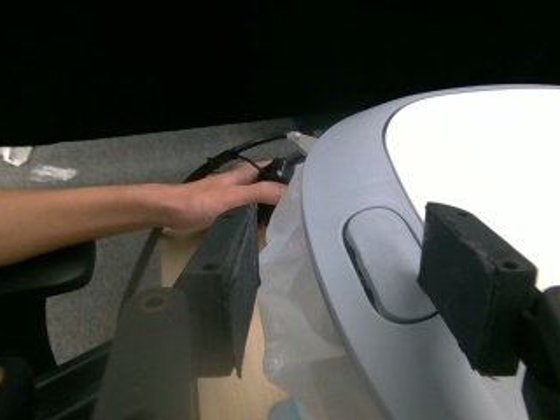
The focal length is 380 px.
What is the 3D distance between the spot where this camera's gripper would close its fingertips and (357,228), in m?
0.016

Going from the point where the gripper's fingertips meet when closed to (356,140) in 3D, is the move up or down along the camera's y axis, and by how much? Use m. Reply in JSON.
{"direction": "up", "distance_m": 0.035}

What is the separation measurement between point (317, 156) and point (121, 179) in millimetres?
1457

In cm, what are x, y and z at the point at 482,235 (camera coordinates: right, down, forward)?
(4.1, 0.5, 7.5)

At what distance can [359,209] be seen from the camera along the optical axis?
13.0cm

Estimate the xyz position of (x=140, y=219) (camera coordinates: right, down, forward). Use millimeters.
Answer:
(-127, 9, 359)

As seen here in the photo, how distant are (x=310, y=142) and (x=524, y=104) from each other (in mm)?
195

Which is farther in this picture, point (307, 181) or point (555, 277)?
point (307, 181)

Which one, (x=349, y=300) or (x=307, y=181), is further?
(x=307, y=181)

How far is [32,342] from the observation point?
396 mm

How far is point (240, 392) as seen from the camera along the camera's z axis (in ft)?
1.069

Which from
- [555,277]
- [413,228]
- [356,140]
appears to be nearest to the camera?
[555,277]

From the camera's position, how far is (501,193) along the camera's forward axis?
0.125 meters

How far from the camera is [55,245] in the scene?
1.172 feet

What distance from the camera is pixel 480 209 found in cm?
11.4

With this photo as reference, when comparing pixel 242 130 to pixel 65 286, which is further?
pixel 242 130

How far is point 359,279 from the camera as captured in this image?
0.114 meters

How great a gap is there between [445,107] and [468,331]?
5.09 inches

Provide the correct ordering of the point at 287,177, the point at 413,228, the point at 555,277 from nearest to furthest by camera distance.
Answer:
the point at 555,277, the point at 413,228, the point at 287,177

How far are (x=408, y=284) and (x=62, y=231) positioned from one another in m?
0.335

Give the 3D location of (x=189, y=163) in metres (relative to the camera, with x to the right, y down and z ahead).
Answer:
(-0.355, -0.185, 1.545)

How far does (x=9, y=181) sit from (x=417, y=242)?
5.511 ft

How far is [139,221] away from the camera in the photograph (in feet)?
1.181

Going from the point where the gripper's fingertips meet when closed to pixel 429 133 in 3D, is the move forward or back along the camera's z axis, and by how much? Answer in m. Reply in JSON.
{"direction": "forward", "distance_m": 0.046}

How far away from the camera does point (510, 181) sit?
0.136 metres

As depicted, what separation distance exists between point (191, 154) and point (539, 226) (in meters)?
1.558

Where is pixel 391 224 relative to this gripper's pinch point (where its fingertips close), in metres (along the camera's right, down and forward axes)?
(0.020, -0.002, 0.011)
